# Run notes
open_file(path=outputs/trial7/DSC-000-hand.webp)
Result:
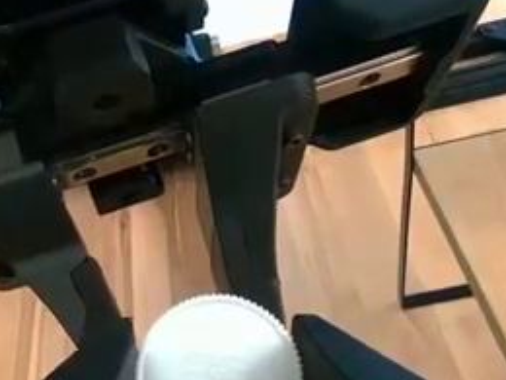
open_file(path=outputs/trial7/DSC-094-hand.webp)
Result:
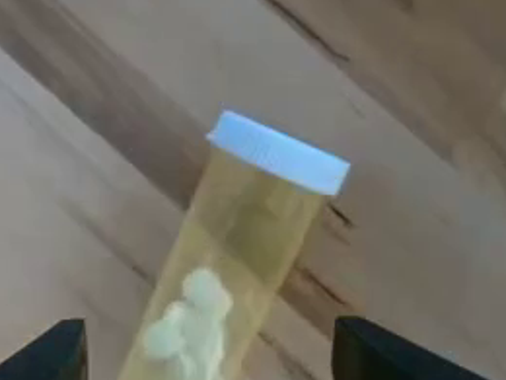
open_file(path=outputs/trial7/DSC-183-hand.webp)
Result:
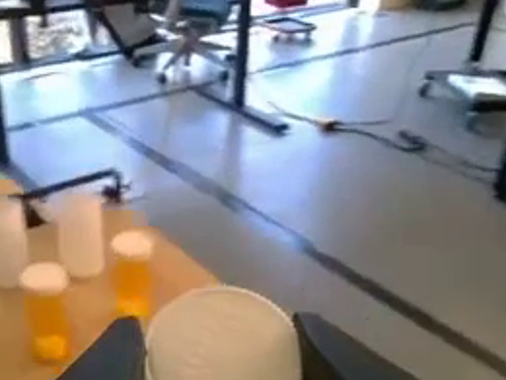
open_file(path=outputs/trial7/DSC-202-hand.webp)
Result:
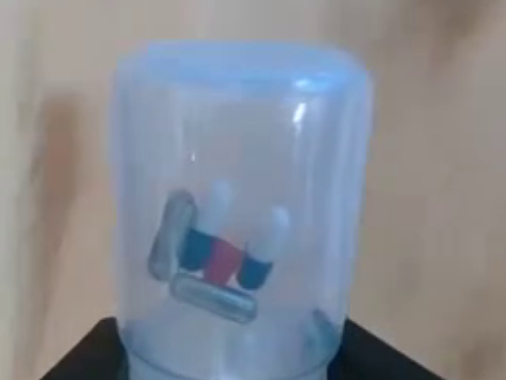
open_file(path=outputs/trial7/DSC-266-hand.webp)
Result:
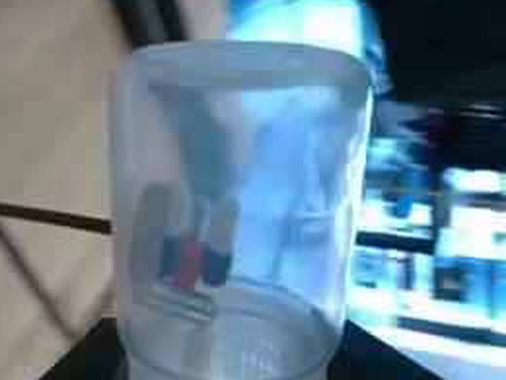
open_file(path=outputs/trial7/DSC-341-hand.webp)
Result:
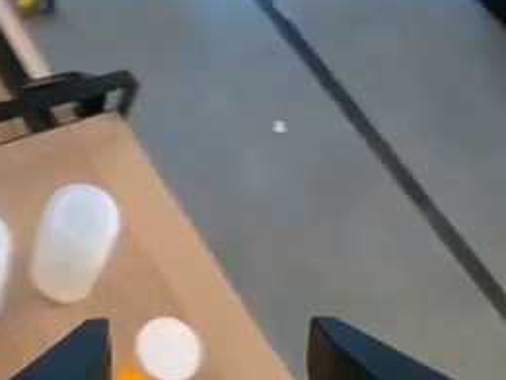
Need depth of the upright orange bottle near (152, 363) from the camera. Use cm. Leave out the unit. 23.1
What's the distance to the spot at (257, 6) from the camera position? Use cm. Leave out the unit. 211.0
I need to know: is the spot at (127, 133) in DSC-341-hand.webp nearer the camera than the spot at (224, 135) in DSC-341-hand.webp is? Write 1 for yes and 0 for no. 1
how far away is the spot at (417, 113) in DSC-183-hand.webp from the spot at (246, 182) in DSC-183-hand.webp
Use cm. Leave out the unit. 133.5
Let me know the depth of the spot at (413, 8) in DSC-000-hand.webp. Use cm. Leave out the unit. 15.9
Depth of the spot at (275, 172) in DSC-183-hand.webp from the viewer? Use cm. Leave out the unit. 290.8
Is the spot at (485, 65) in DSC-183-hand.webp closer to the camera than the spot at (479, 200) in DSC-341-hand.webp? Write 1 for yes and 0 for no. 0
